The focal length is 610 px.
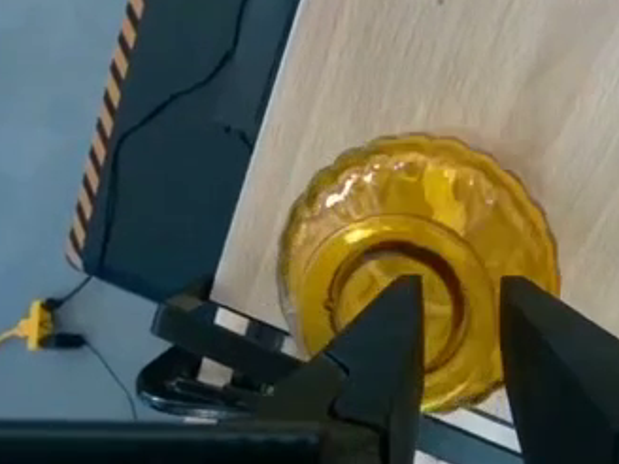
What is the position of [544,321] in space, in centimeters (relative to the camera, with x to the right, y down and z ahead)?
(3.2, 1.2, 8.1)

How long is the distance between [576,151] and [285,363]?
0.360ft

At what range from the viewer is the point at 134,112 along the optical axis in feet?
4.454

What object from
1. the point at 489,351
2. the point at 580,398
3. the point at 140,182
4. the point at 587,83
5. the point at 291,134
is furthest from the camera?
the point at 140,182

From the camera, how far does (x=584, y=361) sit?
0.227 feet

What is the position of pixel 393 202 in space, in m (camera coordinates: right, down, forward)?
(0.017, -0.006, 0.124)

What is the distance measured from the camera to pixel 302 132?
20.0cm

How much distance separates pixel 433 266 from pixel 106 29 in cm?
138.1

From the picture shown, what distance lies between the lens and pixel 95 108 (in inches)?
54.81

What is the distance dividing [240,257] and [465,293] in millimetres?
111

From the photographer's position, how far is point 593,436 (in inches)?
2.47

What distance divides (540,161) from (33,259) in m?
1.509

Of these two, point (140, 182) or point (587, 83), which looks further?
point (140, 182)

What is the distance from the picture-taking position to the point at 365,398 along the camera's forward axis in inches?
2.54

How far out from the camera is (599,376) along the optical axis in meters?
0.065

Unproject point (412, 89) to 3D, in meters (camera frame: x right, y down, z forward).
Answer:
(0.032, -0.044, 0.186)

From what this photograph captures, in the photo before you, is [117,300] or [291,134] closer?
[291,134]

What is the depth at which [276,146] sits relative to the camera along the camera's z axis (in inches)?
8.01

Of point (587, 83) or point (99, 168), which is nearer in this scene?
point (587, 83)

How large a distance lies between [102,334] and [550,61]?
1.450 meters

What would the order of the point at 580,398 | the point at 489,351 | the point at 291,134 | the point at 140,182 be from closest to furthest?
the point at 580,398 < the point at 489,351 < the point at 291,134 < the point at 140,182

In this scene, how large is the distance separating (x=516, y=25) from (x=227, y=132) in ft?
3.769

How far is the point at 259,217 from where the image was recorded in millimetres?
209
